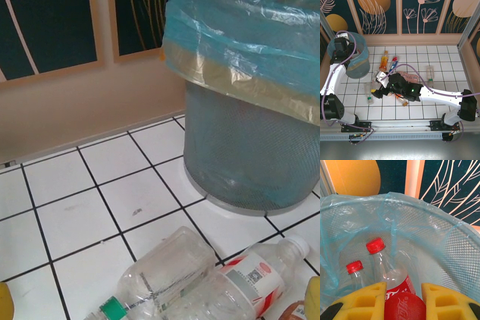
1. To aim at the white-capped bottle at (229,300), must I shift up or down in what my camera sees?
Down
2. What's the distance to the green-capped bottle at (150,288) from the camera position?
0.319 m
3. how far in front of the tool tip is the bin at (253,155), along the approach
0.252 m
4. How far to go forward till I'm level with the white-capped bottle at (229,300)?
0.149 m
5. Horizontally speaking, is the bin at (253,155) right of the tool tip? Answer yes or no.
Yes
